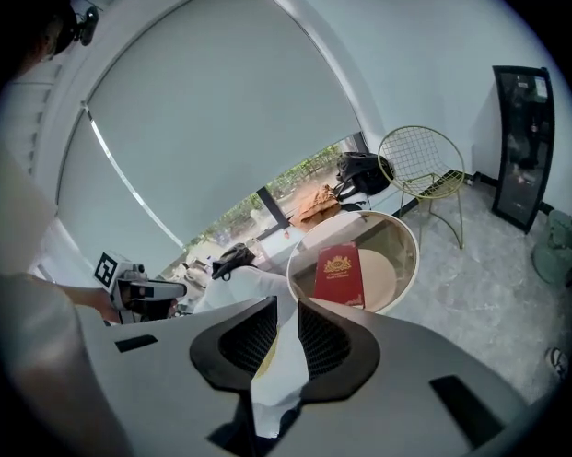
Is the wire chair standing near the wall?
Yes, it is.
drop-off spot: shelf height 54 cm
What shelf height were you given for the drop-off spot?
The shelf height given for the drop-off spot is 54 cm.
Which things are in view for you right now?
I can see a red booklet, a round table, a gold wire chair, a tall black cabinet, bags by the window and large blinds.
How far is point column 282, row 235 from me, looking through this camera? Reply in plain English.
Seen from the camera, point column 282, row 235 lies at a depth of 43.1 inches.
For this image, determine the depth of the book seen at column 340, row 274. Reply in plain English.
In this image, the depth of the book seen at column 340, row 274 is roughly 18.4 inches.
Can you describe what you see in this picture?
A wide-angle view past a gripper shows a bright room with a red booklet on a small round table, large window blinds, a wire chair and a tall dark cabinet.
